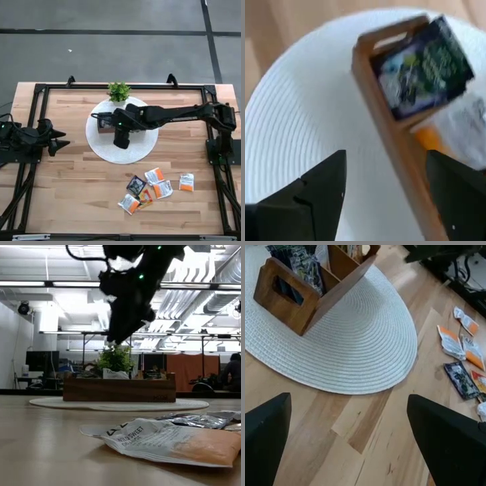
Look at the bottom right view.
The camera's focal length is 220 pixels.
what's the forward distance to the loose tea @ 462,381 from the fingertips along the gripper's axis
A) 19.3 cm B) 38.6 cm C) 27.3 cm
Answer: C
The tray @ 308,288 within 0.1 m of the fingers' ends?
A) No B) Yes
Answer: A
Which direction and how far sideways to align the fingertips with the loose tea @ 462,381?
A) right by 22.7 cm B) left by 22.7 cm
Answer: A
